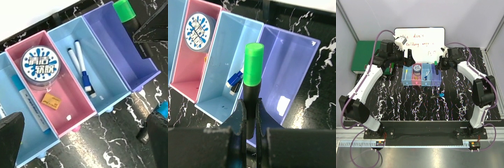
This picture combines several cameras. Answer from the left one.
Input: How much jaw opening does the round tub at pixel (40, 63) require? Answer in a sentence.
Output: To grasp the round tub at pixel (40, 63), the gripper must open about 0.063 m.
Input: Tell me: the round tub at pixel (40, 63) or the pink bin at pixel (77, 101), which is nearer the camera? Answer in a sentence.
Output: In the comparison between the round tub at pixel (40, 63) and the pink bin at pixel (77, 101), the closer to the camera is the round tub.
